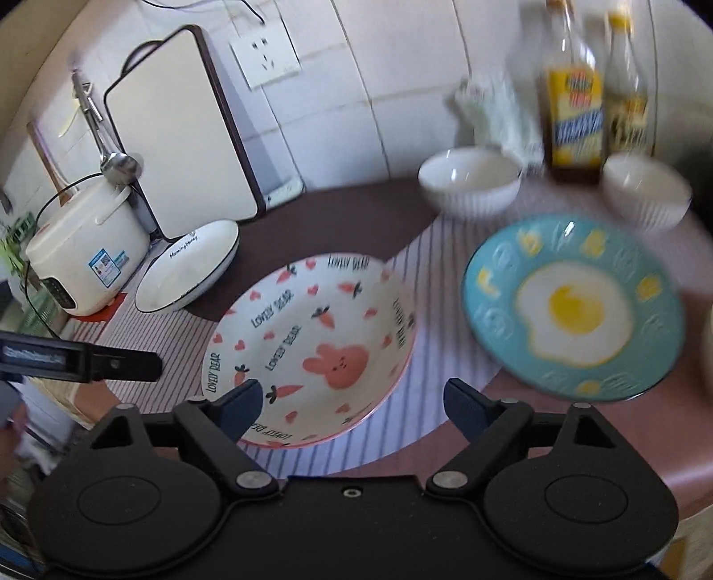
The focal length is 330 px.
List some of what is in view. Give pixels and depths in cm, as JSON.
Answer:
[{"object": "cutting board", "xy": [178, 130], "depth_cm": 42.3}]

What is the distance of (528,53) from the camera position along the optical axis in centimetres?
27.9

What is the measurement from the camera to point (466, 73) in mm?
329

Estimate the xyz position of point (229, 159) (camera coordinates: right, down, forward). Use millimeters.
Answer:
(-185, -226, 445)

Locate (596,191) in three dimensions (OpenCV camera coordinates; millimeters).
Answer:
(319, -154, 328)

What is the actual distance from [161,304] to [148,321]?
35 mm

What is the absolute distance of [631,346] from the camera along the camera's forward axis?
187mm

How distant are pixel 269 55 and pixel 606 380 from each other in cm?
52.4

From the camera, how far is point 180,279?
487 millimetres

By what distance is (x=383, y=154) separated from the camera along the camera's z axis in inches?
17.81

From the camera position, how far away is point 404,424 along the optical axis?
0.246 meters

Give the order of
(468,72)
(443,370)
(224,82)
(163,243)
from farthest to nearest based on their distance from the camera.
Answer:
(163,243), (224,82), (468,72), (443,370)

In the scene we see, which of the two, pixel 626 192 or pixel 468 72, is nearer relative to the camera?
pixel 626 192

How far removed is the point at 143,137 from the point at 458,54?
51.3 centimetres

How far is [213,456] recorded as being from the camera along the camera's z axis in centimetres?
6.3

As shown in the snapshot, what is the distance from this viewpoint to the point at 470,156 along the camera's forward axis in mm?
363

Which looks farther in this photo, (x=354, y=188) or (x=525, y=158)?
(x=354, y=188)

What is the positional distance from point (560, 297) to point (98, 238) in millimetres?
680
